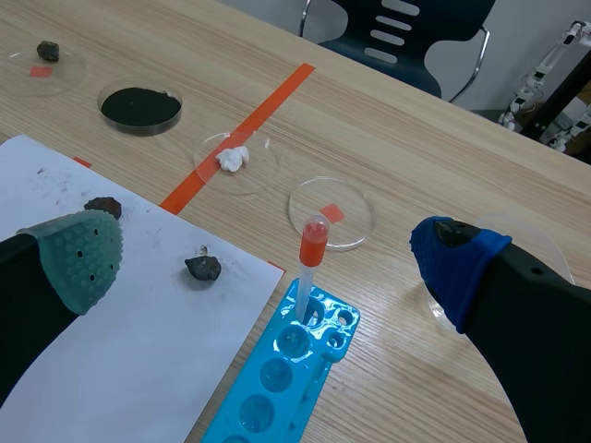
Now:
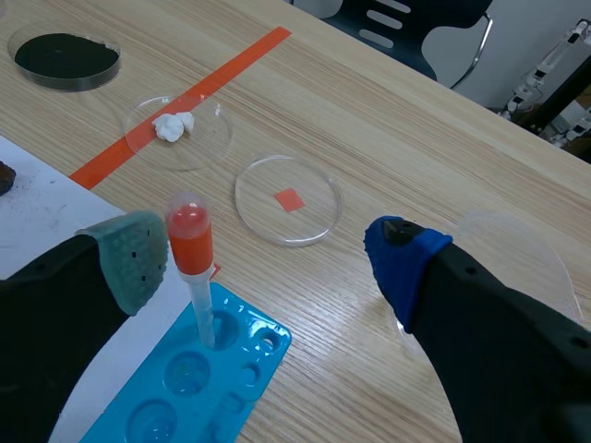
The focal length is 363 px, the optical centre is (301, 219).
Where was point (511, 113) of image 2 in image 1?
[514, 113]
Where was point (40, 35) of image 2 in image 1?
[116, 91]
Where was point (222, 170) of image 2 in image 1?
[275, 192]
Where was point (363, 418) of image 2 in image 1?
[411, 382]
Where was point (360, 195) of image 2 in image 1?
[389, 205]
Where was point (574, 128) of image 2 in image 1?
[578, 124]
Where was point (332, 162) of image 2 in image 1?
[363, 179]
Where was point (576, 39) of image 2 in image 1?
[571, 40]
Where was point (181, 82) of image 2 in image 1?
[232, 120]
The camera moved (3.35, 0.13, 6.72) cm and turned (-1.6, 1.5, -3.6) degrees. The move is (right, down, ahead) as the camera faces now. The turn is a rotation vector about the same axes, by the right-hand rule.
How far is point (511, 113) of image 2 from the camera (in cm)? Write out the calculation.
In image 1: (514, 113)
Lens distortion: small
Corrected for the turn = (514, 113) rotated by (1.6, -1.5, 3.6) degrees = (510, 117)
Shift in y = 117 − 113 = 4 px, too small to triangulate
Depth by eye ≈ 160.9 cm
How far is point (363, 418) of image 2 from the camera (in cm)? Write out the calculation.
In image 1: (411, 382)
Lens distortion: small
Corrected for the turn = (411, 382) rotated by (1.6, -1.5, 3.6) degrees = (390, 375)
Shift in y = 375 − 418 = -43 px
Pixels from centre = 375 − 219 = 156 px
Depth = (focal length × move down − pixels from centre × move ahead) ÷ shift = (363 × 0.13 − 156 × 6.72) ÷ (-43) = (47.19 − 1048.32) ÷ (-43) = -1001.13 ÷ (-43) = 23.3 cm
